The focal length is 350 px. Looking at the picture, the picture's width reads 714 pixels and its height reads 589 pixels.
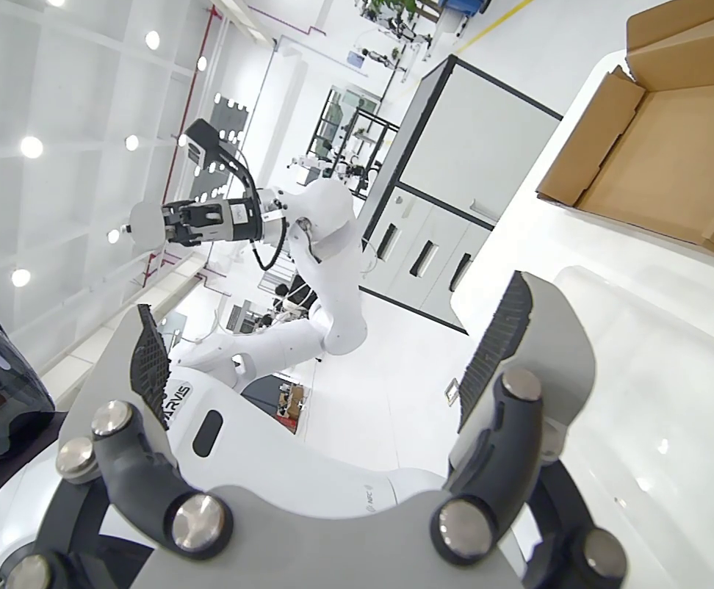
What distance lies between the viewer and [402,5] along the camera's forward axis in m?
4.692

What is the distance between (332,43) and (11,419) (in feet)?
20.478

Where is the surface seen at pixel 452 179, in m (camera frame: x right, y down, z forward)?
(0.292, -0.357, 1.117)

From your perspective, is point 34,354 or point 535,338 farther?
point 34,354

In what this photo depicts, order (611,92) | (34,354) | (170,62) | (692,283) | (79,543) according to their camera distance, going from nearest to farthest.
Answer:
1. (79,543)
2. (692,283)
3. (611,92)
4. (34,354)
5. (170,62)

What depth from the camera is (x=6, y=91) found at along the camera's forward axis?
8.498 ft

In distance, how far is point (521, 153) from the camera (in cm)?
108.0

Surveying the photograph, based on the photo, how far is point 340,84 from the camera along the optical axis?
539.9 cm

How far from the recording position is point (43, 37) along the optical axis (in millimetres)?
2685

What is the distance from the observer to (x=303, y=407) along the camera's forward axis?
17.211 ft

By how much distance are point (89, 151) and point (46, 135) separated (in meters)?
0.594

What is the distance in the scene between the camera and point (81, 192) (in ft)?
12.562

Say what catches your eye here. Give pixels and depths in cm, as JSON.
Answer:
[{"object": "box", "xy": [685, 151], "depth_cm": 43.1}, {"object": "tray", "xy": [691, 425], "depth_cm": 32.2}]

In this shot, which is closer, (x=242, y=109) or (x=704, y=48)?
(x=704, y=48)

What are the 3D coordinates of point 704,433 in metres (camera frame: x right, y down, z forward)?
(0.311, 0.125, 0.309)

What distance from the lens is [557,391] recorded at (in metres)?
0.081

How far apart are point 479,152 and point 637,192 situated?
66.8 cm

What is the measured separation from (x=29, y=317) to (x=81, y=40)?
3.028 m
